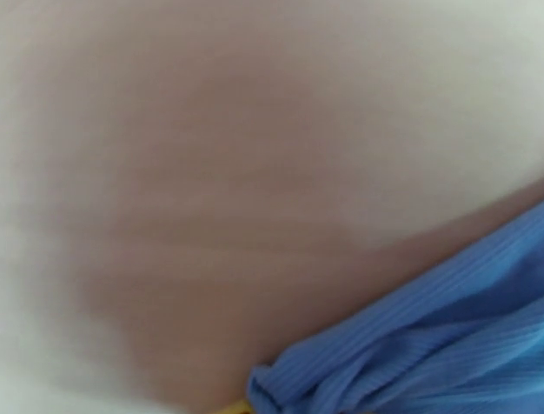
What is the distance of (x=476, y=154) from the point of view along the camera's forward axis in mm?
72

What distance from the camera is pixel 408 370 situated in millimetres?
75

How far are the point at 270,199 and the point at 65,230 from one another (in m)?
0.04

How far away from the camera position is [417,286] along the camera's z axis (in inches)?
2.89

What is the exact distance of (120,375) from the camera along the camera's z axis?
3.19 inches

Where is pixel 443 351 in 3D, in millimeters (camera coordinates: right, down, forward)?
(41, 34, 74)

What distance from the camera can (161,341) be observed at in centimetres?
7.9

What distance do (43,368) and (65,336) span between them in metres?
0.02

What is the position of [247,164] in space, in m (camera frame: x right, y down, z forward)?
(-0.005, -0.008, 0.069)

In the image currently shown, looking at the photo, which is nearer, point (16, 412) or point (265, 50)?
point (265, 50)

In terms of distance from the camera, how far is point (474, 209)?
77 mm

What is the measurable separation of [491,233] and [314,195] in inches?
1.77

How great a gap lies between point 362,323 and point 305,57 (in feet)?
0.18

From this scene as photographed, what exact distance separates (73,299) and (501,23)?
119mm

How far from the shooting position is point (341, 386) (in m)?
0.07

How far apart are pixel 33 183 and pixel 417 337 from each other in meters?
0.09

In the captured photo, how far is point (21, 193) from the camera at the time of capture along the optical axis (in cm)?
6.5

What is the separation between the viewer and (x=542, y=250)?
0.07m

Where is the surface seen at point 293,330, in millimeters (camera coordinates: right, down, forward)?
(5, 29, 81)
